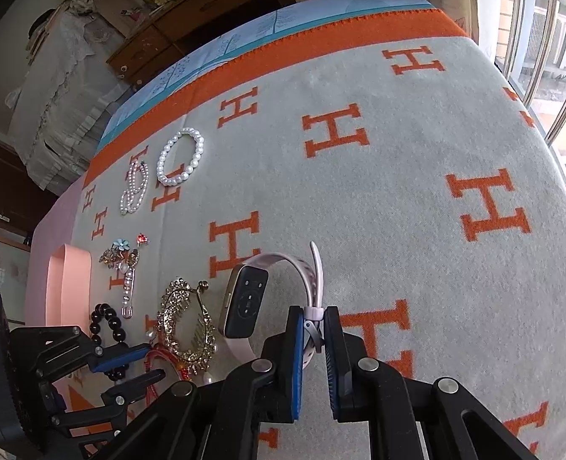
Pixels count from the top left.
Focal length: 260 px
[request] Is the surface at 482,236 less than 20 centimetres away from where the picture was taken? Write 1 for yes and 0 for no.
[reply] 1
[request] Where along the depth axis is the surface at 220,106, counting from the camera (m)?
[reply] 0.258 metres.
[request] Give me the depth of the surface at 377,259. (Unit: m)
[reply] It's 0.139 metres away.
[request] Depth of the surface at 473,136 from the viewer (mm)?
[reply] I'd say 133 millimetres.
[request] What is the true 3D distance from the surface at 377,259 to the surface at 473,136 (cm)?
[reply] Roughly 11.2 centimetres in a straight line.
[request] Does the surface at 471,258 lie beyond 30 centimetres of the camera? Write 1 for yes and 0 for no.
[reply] 0
